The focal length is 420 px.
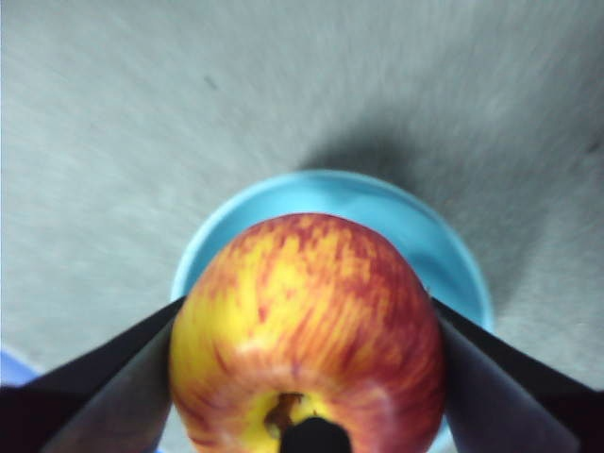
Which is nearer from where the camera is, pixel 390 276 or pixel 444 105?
pixel 390 276

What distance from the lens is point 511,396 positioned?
0.279 feet

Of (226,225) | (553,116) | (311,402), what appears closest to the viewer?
(311,402)

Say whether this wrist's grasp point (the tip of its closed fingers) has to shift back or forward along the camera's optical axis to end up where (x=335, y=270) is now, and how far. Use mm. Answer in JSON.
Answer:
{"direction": "back", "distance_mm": 44}

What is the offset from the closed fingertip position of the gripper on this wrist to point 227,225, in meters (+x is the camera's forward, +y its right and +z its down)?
(0.029, -0.031, -0.026)

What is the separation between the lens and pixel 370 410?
0.280 feet

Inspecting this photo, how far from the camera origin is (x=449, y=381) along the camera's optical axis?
11.0cm

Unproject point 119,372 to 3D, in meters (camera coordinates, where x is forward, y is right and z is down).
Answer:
(0.085, -0.038, 0.029)

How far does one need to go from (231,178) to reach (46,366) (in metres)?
0.161

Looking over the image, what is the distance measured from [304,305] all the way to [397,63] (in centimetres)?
14.7

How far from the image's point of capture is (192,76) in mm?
211

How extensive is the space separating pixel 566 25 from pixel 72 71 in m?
0.237

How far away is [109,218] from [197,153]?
0.063m

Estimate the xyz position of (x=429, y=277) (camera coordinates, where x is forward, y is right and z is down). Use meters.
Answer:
(0.183, 0.052, 0.023)

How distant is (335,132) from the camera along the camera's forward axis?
0.202 meters

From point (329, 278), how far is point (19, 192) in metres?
0.225

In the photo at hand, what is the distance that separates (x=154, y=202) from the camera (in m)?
0.224

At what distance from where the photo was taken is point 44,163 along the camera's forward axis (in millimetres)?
233

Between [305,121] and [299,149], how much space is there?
0.045 ft

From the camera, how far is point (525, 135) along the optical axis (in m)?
0.189

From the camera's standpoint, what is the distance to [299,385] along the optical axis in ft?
0.278

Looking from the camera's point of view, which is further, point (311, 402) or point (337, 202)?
point (337, 202)

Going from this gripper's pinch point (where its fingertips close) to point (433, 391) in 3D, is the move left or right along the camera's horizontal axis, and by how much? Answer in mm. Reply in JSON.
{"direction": "right", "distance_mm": 27}

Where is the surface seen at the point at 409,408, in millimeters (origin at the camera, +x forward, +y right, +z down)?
(87, 20, 37)

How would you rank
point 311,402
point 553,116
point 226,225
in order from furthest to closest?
1. point 553,116
2. point 226,225
3. point 311,402

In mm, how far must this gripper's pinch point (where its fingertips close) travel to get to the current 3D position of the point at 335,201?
50
